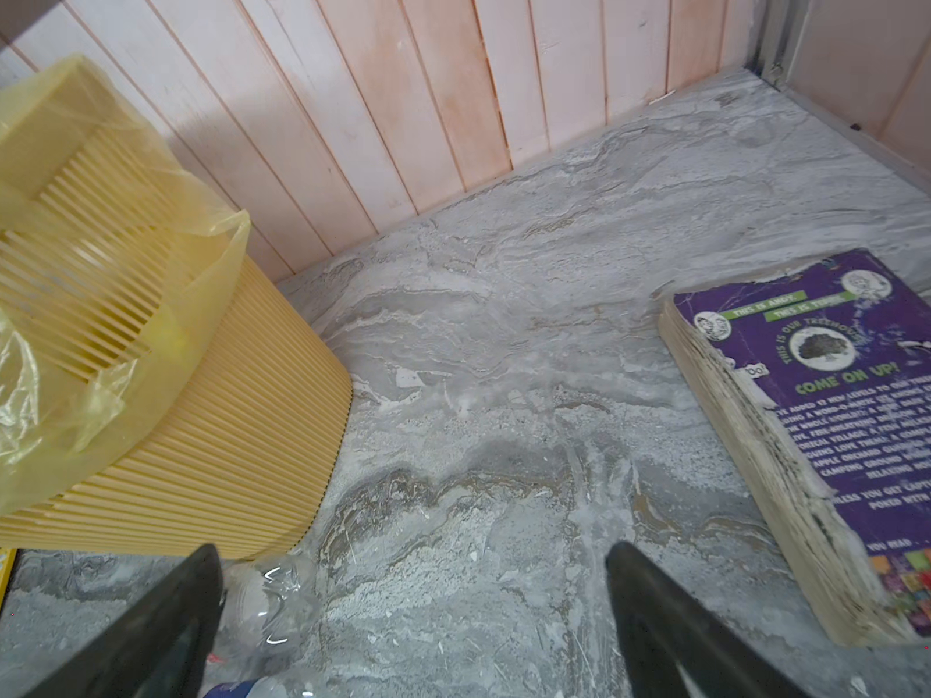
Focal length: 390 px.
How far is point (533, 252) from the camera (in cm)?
40.5
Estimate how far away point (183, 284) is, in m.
0.215
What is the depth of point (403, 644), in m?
0.277
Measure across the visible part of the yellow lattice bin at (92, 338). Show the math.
Physical size ≈ 24.7 cm
Edges: (116, 92), (116, 551)
Apparent size = 551 - 92 = 459 px
